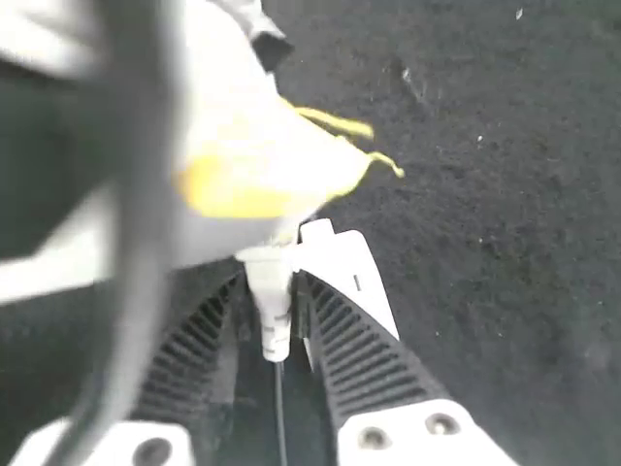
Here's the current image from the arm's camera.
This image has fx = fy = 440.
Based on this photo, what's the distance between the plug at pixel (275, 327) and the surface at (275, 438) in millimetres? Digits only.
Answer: 57
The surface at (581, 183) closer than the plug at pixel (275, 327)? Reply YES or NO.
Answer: NO
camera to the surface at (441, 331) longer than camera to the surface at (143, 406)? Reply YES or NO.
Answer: YES
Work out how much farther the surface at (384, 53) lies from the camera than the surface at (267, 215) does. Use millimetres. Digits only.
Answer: 112
